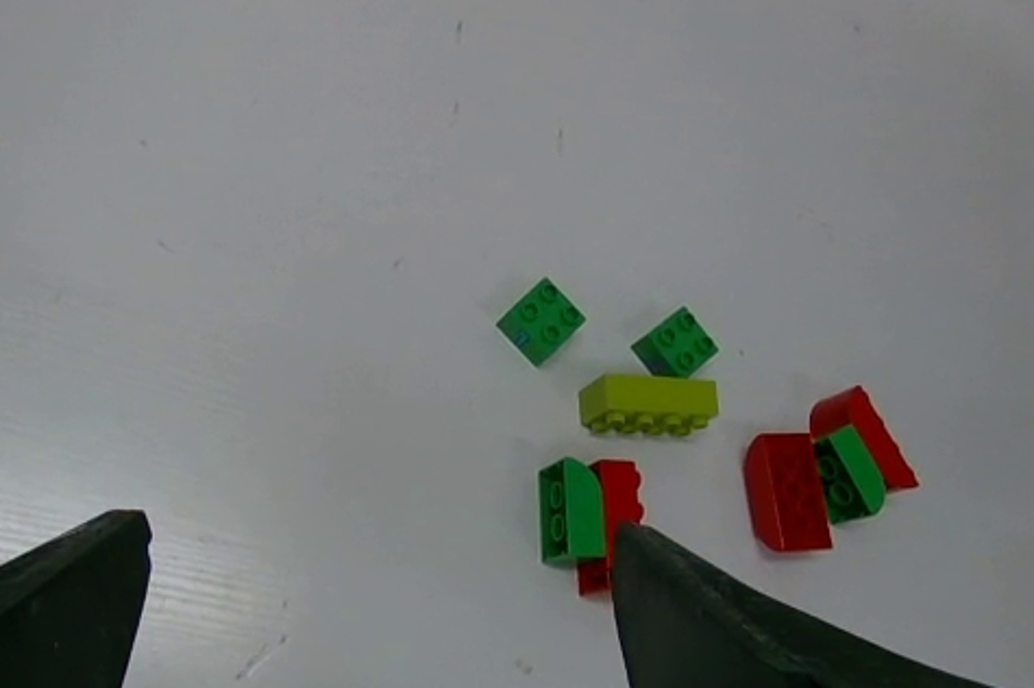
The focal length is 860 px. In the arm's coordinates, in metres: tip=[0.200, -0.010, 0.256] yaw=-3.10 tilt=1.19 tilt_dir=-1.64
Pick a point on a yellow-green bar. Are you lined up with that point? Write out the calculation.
Yellow-green bar: at (649, 403)
Going straight down, the gripper lands at: (246, 633)
Gap right in the picture ≈ 0.188 m
Gap up in the picture ≈ 0.115 m
Picture right, in the arm's axes = (cos(yaw), sin(yaw)) = (cos(-3.10), sin(-3.10)) = (-0.999, -0.042)
Picture up, in the arm's axes = (-sin(yaw), cos(yaw)) = (0.042, -0.999)
Move = gap right * picture right + gap up * picture up = 0.188 * (-0.999, -0.042) + 0.115 * (0.042, -0.999) = (-0.183, -0.123) m
New position = tip + move = (0.200, -0.010) + (-0.183, -0.123) = (0.017, -0.133) m
Distance to move = sqrt((-0.183)^2 + (-0.123)^2) = 0.220 m
Lined up (within 0.02 m)? 0.220 >= 0.02, so no
